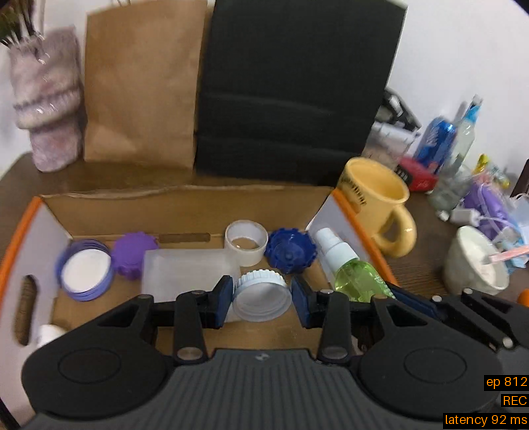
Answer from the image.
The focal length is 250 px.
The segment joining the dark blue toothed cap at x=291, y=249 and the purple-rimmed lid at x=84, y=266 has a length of 22.1 cm.
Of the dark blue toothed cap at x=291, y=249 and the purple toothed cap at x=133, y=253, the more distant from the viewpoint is the dark blue toothed cap.
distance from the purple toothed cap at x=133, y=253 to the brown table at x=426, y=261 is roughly 39.1 cm
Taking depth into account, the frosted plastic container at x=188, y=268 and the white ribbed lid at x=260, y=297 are 8.3 cm apart.
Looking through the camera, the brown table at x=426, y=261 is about 31.4 cm away.
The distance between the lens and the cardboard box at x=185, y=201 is 23.1 cm.
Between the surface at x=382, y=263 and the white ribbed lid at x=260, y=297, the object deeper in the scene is the surface at x=382, y=263.
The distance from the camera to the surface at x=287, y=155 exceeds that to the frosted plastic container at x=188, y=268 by 16.4 cm.
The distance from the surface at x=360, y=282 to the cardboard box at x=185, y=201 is 17.2 cm.
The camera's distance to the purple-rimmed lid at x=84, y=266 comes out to 20.3 cm.
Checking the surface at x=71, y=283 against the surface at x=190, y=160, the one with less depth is the surface at x=71, y=283.
